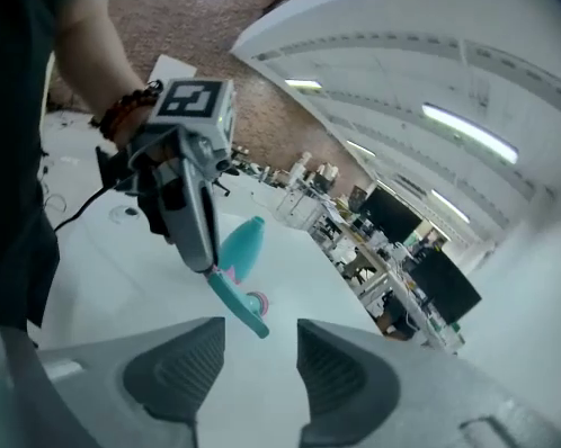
Prompt: How far does pixel column 344, row 223 lie from the point of view of this shot?
Response: 175.2 centimetres

Prompt: How far does pixel column 222, row 132 lie from the point of view of this shot?
Response: 14.0 centimetres

Prompt: How far does pixel column 306, row 266 lie from the point of view of this shot?
Response: 57.0 centimetres

Prompt: How far does pixel column 264, row 379 lie from the point of view of this shot?
Response: 20.8 centimetres

Prompt: How far does pixel column 176, row 286 lie from the point of view of this shot?
Response: 24.9 centimetres

